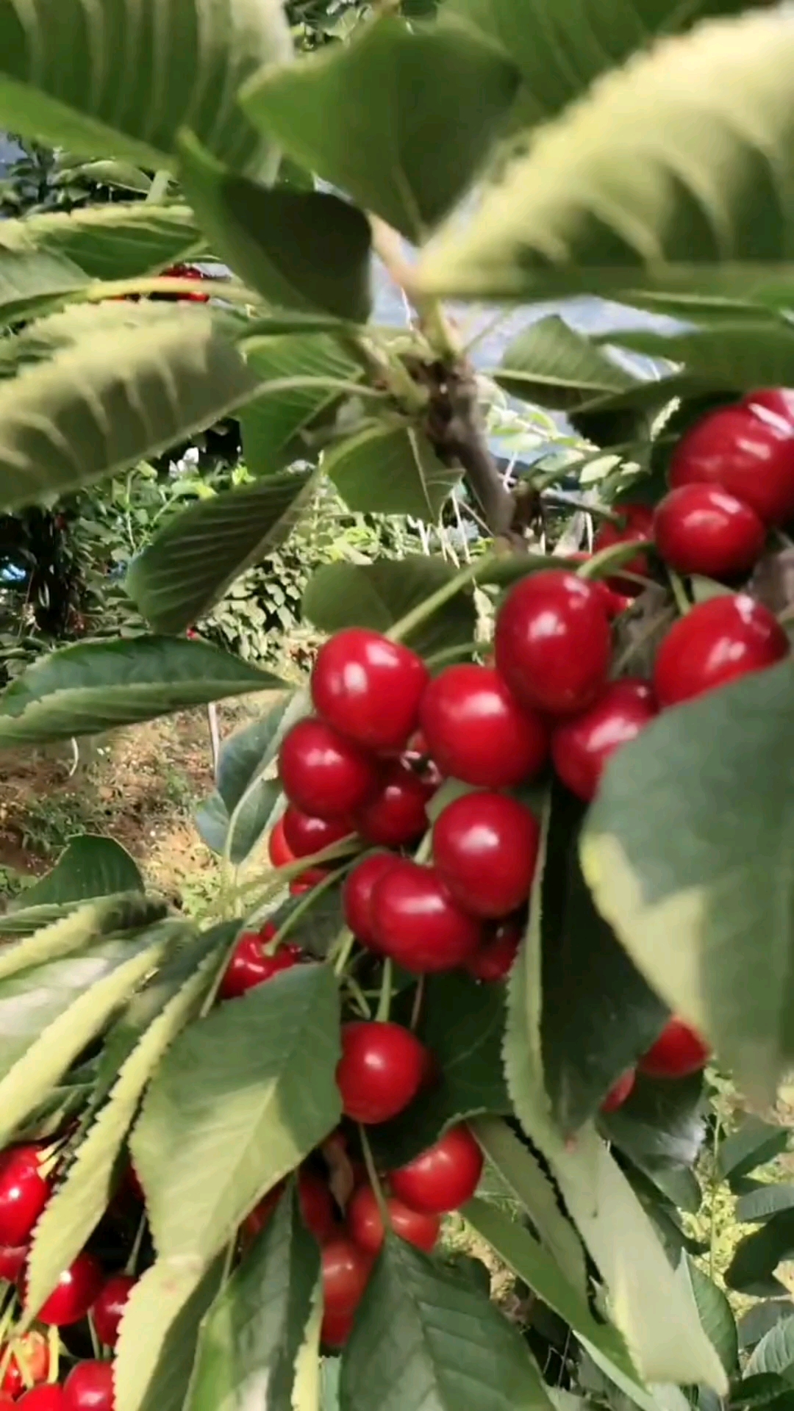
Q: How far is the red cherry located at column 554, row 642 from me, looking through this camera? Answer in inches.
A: Roughly 12.2 in.
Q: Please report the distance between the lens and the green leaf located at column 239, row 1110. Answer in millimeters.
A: About 342 mm.
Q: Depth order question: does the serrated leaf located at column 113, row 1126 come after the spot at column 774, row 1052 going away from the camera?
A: yes
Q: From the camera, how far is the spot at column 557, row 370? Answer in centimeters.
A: Looks like 39.7 cm.
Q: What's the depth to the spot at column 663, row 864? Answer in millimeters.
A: Its depth is about 257 mm.
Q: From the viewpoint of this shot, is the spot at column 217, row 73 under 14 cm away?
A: no
